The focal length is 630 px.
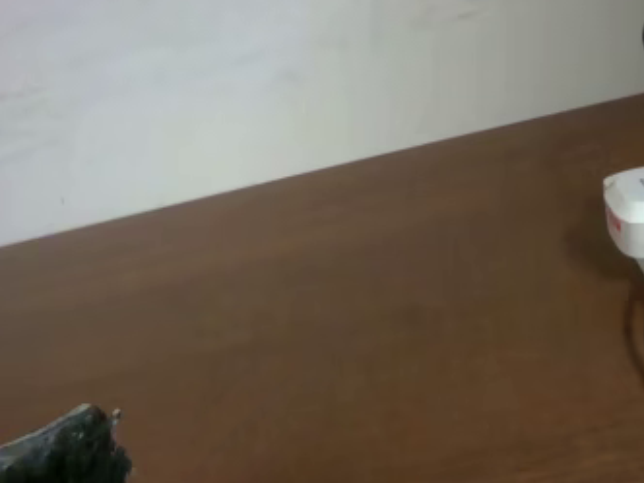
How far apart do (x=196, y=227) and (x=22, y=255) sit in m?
0.197

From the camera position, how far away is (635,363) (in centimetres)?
30.5

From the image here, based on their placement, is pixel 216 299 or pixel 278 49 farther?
pixel 278 49

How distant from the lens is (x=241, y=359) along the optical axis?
1.367 ft

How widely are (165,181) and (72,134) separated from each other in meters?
0.095

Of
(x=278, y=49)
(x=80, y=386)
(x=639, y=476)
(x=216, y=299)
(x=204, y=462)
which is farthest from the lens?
(x=278, y=49)

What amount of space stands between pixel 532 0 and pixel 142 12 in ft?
1.141

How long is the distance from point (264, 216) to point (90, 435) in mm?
497

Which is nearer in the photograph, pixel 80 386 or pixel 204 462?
pixel 204 462

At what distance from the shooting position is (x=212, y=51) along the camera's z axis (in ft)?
1.933

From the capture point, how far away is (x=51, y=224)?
0.702m

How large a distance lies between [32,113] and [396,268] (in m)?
0.402

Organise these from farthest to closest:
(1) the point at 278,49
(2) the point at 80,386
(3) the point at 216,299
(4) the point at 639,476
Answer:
(1) the point at 278,49, (3) the point at 216,299, (2) the point at 80,386, (4) the point at 639,476

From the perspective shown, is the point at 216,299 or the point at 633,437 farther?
the point at 216,299

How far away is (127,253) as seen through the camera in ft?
2.009

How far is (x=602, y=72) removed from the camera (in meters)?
0.564

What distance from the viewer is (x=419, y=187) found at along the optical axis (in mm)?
544

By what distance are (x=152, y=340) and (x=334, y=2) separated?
32.1cm

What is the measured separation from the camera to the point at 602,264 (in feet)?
1.244

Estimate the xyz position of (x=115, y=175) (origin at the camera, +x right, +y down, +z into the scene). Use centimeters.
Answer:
(-20.3, -6.7, 66.7)

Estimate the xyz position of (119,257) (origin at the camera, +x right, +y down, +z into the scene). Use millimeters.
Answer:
(-181, 13, 609)

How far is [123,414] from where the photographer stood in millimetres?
411

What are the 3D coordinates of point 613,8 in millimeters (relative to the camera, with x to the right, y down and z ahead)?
(266, -213, 532)
